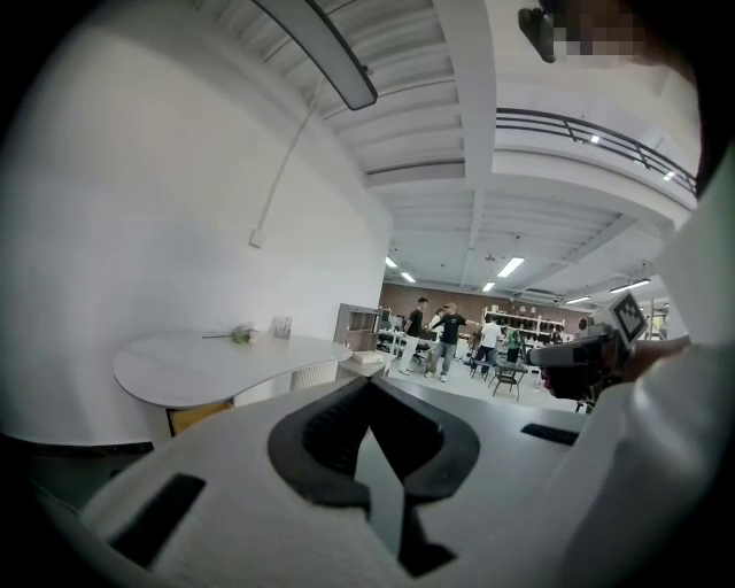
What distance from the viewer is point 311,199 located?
4.170 ft

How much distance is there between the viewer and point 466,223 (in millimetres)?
2503

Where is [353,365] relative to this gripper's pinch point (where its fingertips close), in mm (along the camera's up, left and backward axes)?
(-712, 166, -1643)

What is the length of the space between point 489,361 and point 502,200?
383.0 cm

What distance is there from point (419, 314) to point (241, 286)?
11.409 feet

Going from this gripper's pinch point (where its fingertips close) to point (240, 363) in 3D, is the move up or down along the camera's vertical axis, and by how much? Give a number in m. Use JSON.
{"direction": "down", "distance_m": 0.223}

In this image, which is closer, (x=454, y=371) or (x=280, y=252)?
(x=280, y=252)

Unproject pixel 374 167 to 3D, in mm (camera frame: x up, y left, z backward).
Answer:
(1481, -81, -1763)

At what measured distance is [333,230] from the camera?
5.149 feet

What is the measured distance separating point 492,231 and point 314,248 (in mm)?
2857

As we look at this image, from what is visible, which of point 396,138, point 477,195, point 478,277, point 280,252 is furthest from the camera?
point 478,277

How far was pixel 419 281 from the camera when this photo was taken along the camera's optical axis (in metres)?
5.770

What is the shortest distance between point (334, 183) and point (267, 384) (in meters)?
1.830

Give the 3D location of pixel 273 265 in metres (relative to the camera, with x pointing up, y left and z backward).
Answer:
(0.190, 0.639, -1.088)

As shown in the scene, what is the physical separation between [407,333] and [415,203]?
8.634 ft

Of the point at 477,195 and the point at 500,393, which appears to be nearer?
the point at 477,195

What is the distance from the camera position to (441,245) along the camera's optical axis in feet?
11.604

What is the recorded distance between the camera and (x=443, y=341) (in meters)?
3.715

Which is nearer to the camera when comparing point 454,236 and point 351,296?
point 351,296

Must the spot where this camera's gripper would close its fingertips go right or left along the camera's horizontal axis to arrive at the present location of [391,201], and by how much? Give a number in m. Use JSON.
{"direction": "right", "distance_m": 0.340}

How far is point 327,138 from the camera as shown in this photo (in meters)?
1.258

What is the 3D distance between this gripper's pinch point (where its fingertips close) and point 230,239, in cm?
110.6

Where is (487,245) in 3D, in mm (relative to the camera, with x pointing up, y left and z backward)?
(972, -2386, -3005)

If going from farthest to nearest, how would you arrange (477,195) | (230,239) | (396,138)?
(477,195), (396,138), (230,239)

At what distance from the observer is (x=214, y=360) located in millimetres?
516

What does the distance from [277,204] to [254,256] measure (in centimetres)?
39.0

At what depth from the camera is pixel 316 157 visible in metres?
1.208
